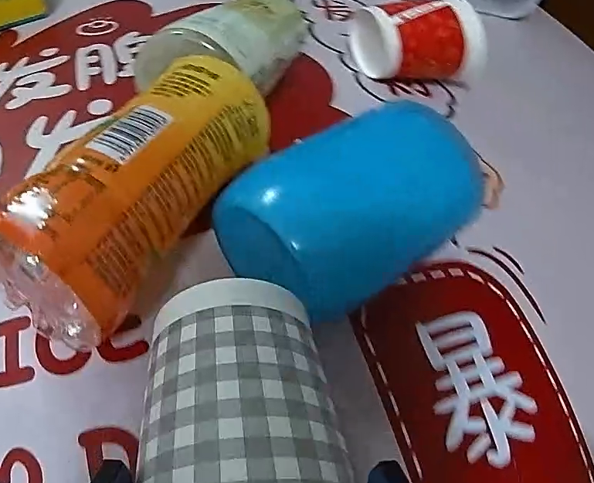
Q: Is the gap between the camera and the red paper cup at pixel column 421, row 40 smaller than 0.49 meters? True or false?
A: True.
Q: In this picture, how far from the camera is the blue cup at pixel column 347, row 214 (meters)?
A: Somewhere near 0.164 meters.
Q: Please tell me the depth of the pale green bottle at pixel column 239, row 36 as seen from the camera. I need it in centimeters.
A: About 22.1 centimeters from the camera.
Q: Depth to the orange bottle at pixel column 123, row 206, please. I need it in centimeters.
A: 14.7 centimeters.
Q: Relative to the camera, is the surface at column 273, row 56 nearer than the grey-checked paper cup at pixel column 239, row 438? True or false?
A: False.
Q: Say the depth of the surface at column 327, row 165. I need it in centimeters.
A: Approximately 17.0 centimeters.
